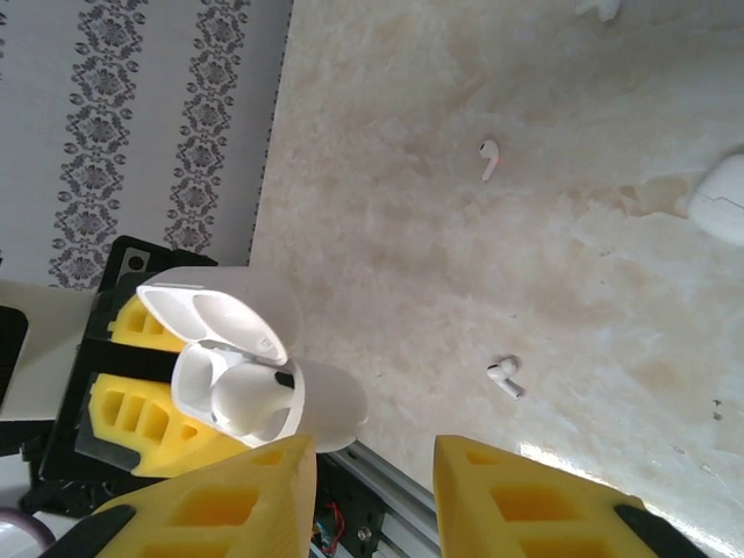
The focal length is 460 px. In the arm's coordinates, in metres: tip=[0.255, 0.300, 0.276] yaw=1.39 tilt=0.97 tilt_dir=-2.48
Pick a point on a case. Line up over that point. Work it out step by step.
Case: pixel (250, 384)
Going straight down, the gripper lands at: (700, 380)
Error right in the image ≈ -0.022 m
Error up in the image ≈ 0.014 m
Image right, in the arm's axes = (cos(yaw), sin(yaw)) = (cos(1.39), sin(1.39)) = (0.180, 0.984)
Image up, in the arm's axes = (-sin(yaw), cos(yaw)) = (-0.984, 0.180)
Move = error right × image right + error up × image up = -0.022 × (0.180, 0.984) + 0.014 × (-0.984, 0.180) = (-0.018, -0.019) m
Target = tip + move = (0.255, 0.300) + (-0.018, -0.019) = (0.237, 0.281) m
Length of the move = √((-0.018)² + (-0.019)²) = 0.026 m
Lined up to begin with (within 0.02 m)? 0.026 ≥ 0.02, so no
